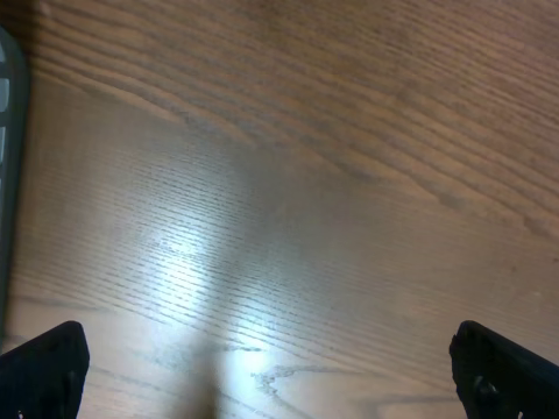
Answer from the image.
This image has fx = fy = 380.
sensor-to-point (125,373) distance = 36.0 cm
point (486,374) depth from viewpoint = 8.0 cm
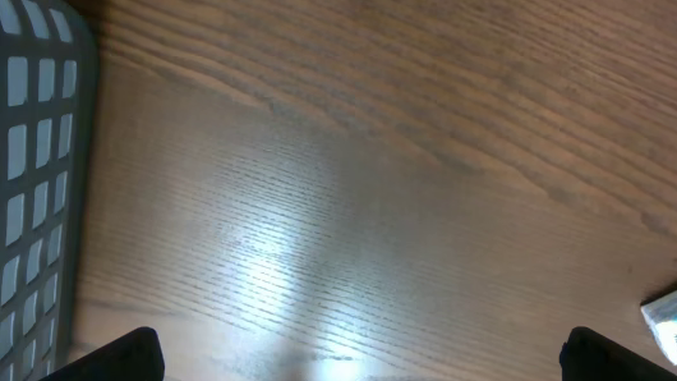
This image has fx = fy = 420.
sensor-to-point (341,211) distance = 31.5 cm
point (599,166) depth from viewpoint = 30.8 cm
